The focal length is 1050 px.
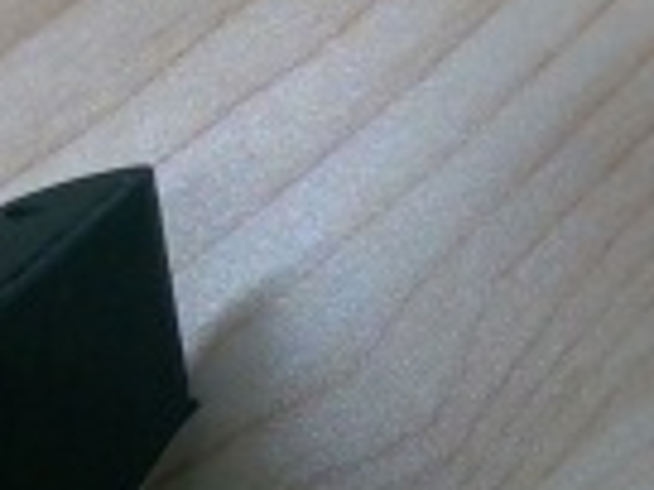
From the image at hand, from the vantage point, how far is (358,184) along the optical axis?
109mm

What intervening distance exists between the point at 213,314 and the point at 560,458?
36 mm

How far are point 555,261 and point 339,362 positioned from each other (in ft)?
0.07

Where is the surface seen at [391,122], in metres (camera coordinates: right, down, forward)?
(0.007, -0.013, 0.110)

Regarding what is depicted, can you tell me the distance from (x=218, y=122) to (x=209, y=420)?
31mm

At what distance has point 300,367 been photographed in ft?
0.34

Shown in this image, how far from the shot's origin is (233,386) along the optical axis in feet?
0.34

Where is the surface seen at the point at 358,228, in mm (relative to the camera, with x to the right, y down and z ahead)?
(3, -2, 107)

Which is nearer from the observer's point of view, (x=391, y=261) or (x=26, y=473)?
(x=26, y=473)

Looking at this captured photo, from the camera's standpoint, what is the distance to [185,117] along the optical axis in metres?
0.12

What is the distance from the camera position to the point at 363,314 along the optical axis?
104mm

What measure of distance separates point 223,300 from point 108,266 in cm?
2.6

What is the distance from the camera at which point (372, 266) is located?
0.10 metres

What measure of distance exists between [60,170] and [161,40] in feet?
0.06

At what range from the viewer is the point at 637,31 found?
0.11 metres

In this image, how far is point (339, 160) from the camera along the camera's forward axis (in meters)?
0.11

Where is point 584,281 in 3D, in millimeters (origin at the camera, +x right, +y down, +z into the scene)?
(25, 4, 99)

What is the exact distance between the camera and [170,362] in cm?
9.4

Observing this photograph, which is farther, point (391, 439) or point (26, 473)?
point (391, 439)
